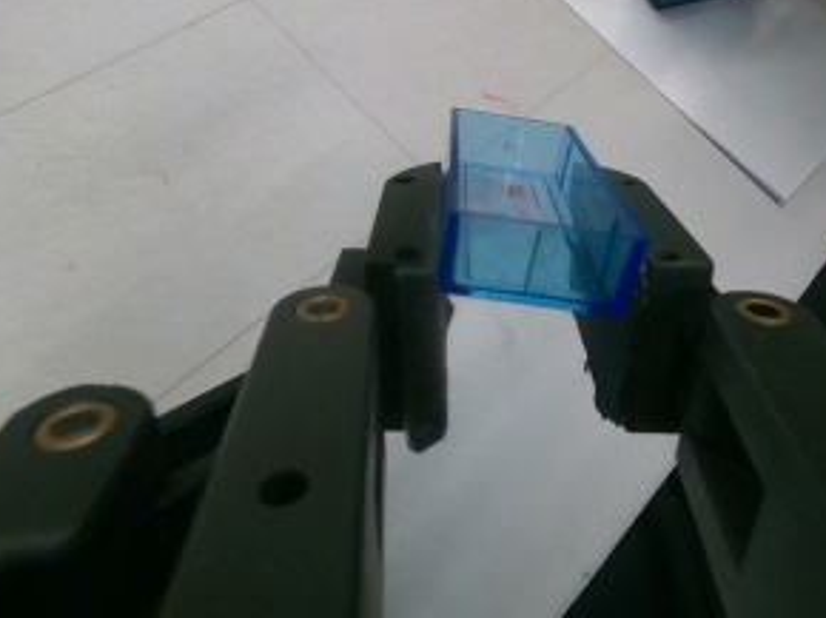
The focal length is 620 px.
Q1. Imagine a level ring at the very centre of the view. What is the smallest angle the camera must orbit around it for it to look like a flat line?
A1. 69 deg

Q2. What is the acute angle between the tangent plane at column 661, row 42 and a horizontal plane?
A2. 0 deg

